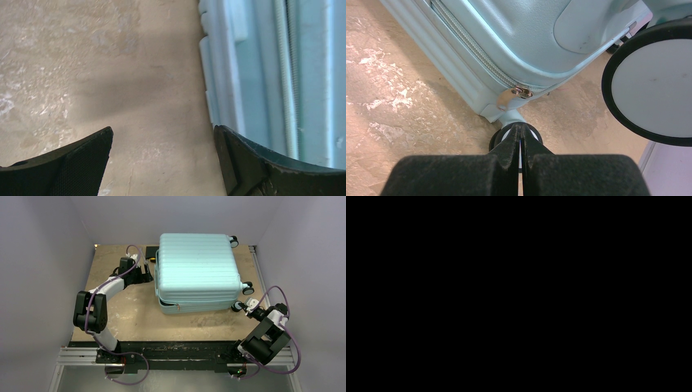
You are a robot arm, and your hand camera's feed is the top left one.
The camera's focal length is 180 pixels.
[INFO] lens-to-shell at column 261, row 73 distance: 13.5 cm.
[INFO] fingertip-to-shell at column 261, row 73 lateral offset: 7.4 cm right.
